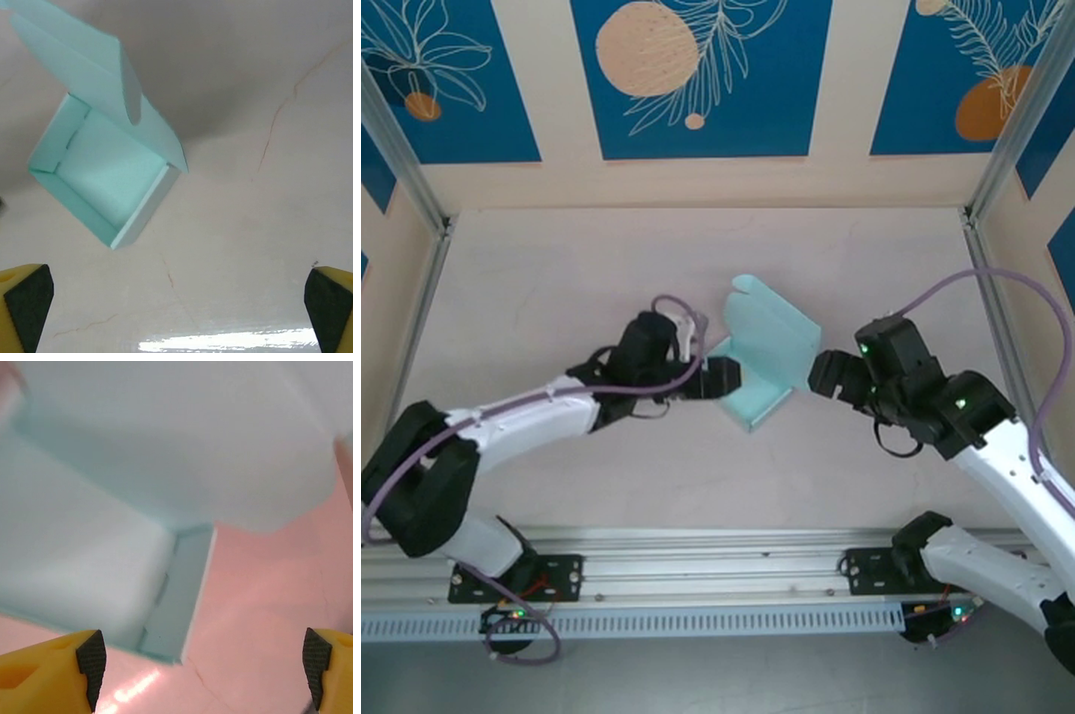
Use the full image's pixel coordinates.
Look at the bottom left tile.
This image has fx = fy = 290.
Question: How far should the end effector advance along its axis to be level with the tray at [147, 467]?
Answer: In the pointing direction, the distance still to close between the jaws and the tray at [147, 467] is 0.124 meters.

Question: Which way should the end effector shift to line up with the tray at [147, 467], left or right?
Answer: Aligning the TCP with the tray at [147, 467] requires a shift to the left.

